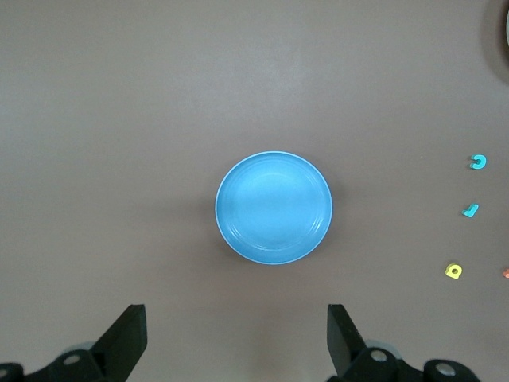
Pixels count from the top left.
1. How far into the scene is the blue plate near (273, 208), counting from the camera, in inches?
21.1 in
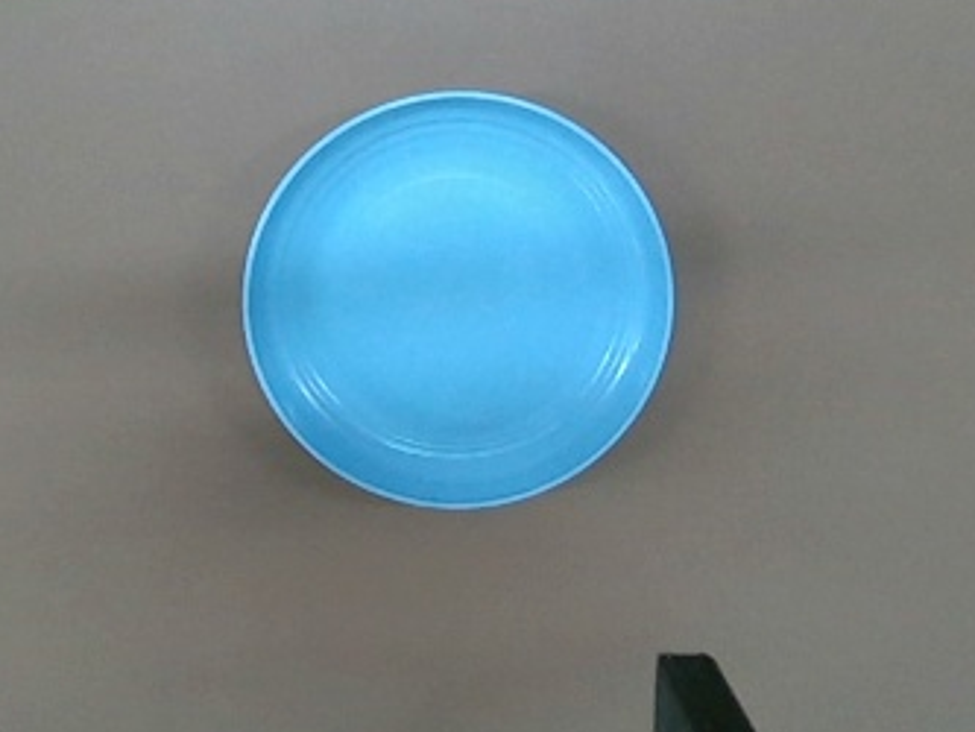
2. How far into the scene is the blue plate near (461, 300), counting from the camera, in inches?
21.2 in
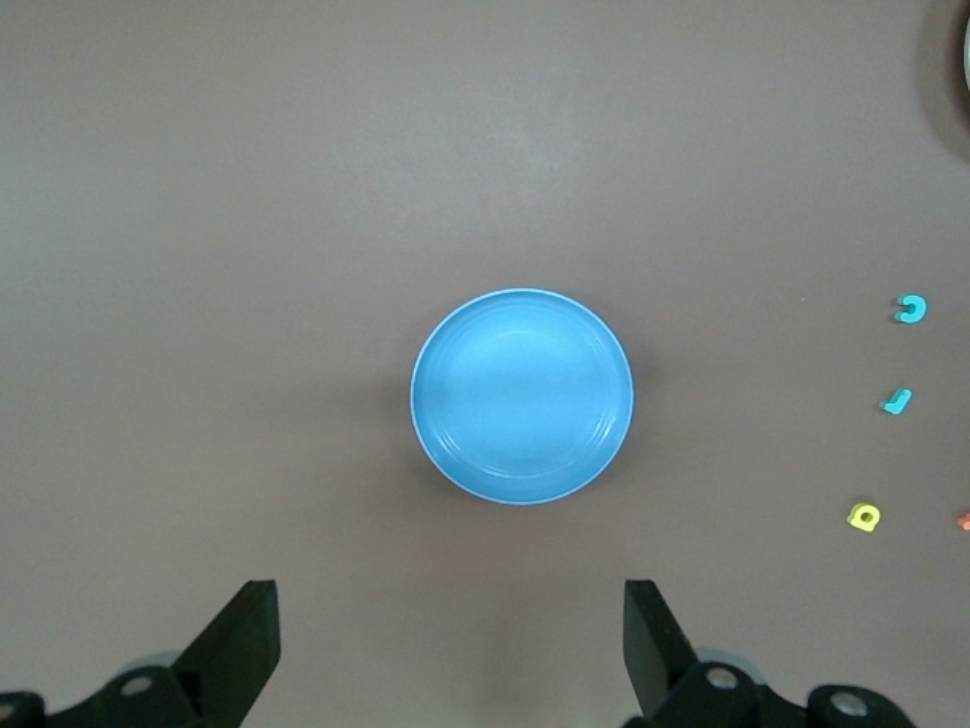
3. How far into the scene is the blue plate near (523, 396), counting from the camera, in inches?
21.2 in
